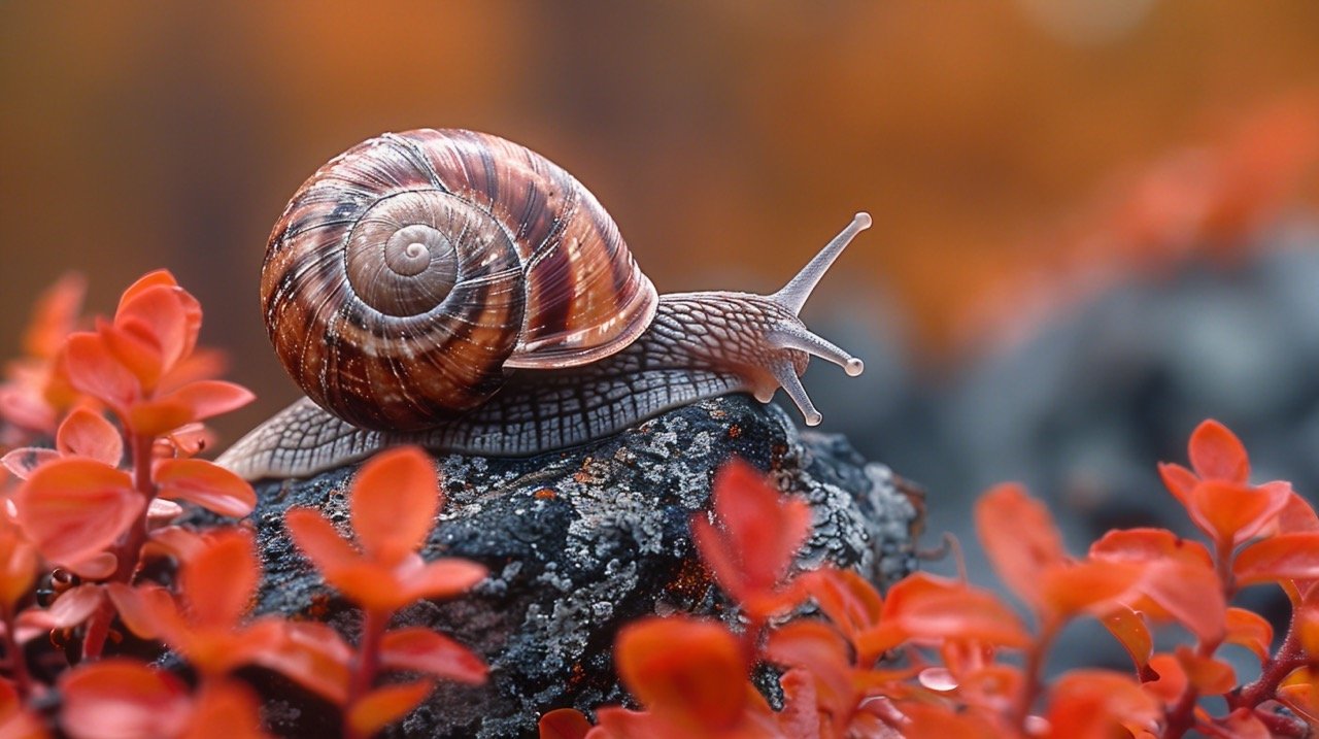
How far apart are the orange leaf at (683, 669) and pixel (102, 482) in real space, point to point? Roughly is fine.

I'd say 6 cm.

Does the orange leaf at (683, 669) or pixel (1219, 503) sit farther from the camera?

Pixel (1219, 503) is farther.

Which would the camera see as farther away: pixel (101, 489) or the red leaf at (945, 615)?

Pixel (101, 489).

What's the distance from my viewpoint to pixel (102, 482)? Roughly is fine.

Close to 12 cm.

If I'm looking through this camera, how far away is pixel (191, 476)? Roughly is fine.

Its depth is about 13 cm.

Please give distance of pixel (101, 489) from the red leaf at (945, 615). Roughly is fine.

They're about 8 cm apart.

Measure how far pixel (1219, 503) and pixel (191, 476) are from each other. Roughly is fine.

About 11 cm apart.

